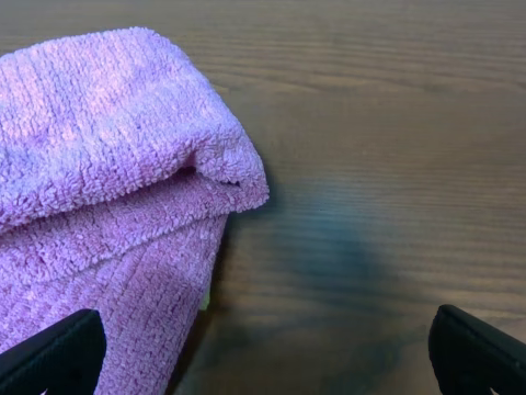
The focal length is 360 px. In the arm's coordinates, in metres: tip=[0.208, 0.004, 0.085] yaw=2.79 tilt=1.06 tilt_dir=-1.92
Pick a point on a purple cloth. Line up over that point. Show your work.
Purple cloth: pixel (86, 165)
Where the gripper would land: (258, 376)
Offset right in the picture ≈ -0.070 m
Offset up in the picture ≈ 0.066 m
Picture right, in the arm's axes = (cos(yaw), sin(yaw)) = (cos(2.79), sin(2.79)) = (-0.939, 0.344)
Picture up, in the arm's axes = (-sin(yaw), cos(yaw)) = (-0.344, -0.939)
Move = offset right · picture right + offset up · picture up = -0.070 · (-0.939, 0.344) + 0.066 · (-0.344, -0.939) = (0.043, -0.086) m
New position = tip + move = (0.208, 0.004) + (0.043, -0.086) = (0.251, -0.082) m
Distance to move = √(0.043² + (-0.086)²) = 0.096 m
Lined up before moving (within 0.02 m)? 0.096 ≥ 0.02, so no
